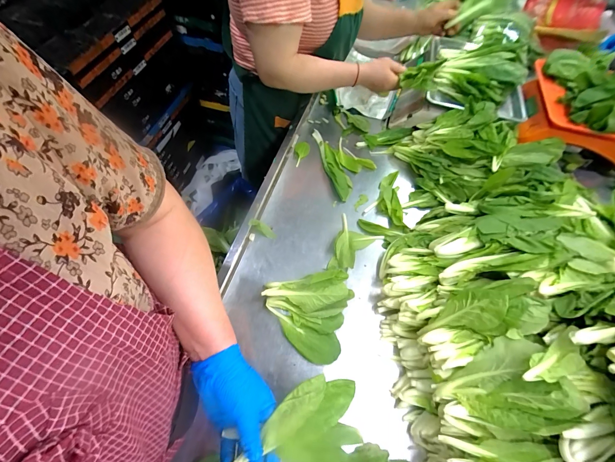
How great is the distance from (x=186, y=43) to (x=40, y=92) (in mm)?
1224

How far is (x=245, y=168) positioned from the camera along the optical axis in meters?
0.960

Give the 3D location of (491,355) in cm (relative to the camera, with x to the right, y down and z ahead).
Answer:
(25.3, 17.1, 38.2)

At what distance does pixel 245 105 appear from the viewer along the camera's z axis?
784 millimetres

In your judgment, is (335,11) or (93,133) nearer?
(93,133)

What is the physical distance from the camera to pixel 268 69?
0.605m

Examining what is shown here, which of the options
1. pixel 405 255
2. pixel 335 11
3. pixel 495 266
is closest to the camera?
pixel 495 266

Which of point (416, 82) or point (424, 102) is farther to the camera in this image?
point (424, 102)

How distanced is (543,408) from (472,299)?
0.142m

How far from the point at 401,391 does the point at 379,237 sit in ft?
0.969

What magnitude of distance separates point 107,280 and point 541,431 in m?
0.484

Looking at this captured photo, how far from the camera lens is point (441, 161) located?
2.227ft

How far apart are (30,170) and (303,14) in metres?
0.601

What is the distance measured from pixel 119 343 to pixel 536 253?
54.9cm

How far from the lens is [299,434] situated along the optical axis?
33.9 cm

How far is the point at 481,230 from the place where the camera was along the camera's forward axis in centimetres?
48.9

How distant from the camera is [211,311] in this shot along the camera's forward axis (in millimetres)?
363

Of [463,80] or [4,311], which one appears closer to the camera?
[4,311]

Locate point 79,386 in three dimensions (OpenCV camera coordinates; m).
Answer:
(-0.150, 0.103, 0.184)

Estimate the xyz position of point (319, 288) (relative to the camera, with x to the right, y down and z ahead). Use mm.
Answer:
(23, 105, 504)

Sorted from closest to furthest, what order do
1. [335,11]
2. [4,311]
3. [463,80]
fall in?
1. [4,311]
2. [335,11]
3. [463,80]

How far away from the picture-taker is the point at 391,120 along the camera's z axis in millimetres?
809

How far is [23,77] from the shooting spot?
0.562 ft
